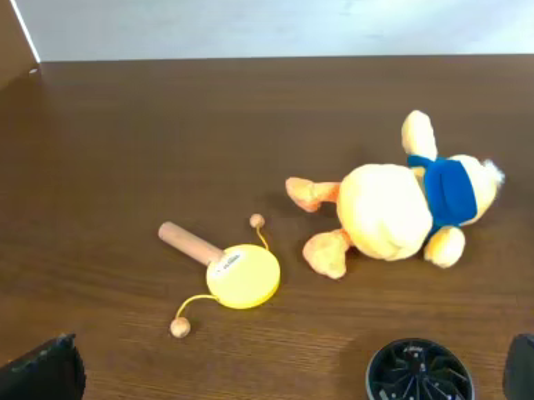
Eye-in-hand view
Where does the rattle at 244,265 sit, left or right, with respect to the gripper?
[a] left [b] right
a
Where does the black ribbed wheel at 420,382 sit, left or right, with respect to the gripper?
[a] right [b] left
a
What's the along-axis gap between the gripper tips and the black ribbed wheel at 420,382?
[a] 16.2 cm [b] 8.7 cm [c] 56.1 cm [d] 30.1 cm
b
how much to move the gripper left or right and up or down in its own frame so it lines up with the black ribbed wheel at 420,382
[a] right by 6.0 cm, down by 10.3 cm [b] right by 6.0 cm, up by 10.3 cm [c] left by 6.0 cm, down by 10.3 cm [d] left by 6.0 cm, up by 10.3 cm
a
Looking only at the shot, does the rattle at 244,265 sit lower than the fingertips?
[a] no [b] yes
a
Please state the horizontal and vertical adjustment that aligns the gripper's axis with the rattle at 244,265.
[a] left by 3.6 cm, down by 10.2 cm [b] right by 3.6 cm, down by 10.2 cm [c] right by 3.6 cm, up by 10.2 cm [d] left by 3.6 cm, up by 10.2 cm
a
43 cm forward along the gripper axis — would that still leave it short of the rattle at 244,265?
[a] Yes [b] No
b
